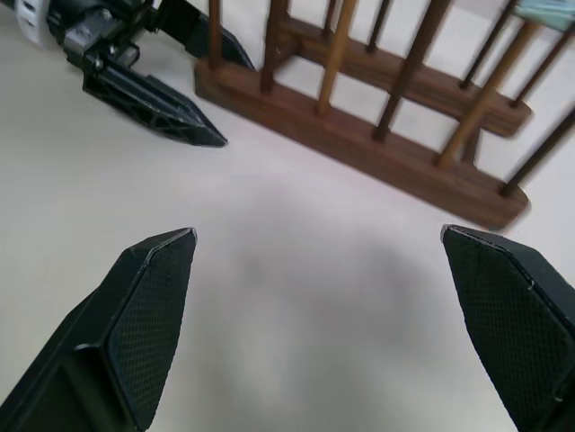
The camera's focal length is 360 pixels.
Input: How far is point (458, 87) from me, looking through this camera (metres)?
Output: 0.254 metres
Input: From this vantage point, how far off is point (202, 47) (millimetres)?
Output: 237 millimetres
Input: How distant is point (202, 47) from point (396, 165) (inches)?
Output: 5.9 inches
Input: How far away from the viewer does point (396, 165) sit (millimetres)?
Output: 194 millimetres
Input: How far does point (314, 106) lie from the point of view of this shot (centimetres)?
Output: 21.0 centimetres
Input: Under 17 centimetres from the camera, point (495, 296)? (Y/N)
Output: Y
